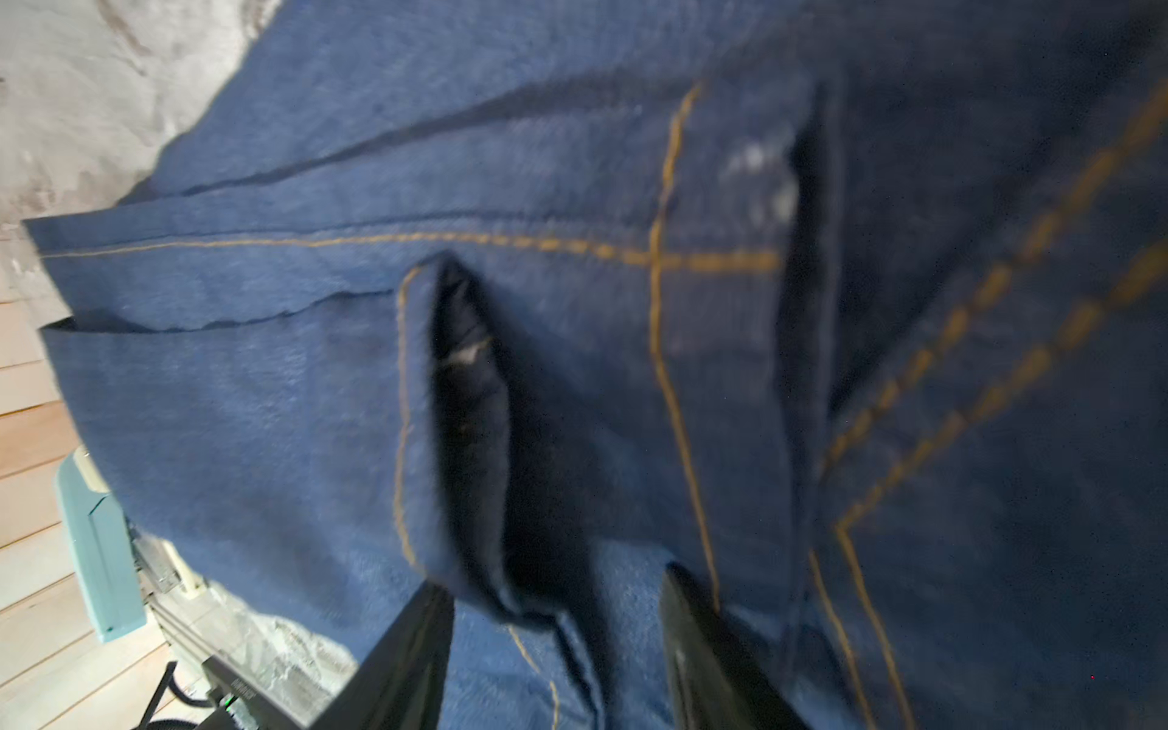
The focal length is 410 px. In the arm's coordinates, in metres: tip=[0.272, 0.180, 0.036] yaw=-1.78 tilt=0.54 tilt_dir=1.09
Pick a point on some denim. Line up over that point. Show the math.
Denim: pixel (553, 297)
Where the gripper would land: (591, 553)
Gap right in the picture ~ -0.003 m
Gap up in the picture ~ 0.064 m
Picture right, in the arm's axes = (cos(yaw), sin(yaw)) = (cos(-1.78), sin(-1.78)) = (-0.208, -0.978)
Picture up, in the arm's axes = (-sin(yaw), cos(yaw)) = (0.978, -0.208)
Move = gap right * picture right + gap up * picture up = -0.003 * (-0.208, -0.978) + 0.064 * (0.978, -0.208) = (0.063, -0.010) m
Goal = tip + move = (0.272, 0.180) + (0.063, -0.010) = (0.335, 0.170) m
Distance to move = sqrt(0.063**2 + (-0.010)**2) = 0.064 m
Lined up before the move (within 0.02 m)? 0.064 >= 0.02, so no
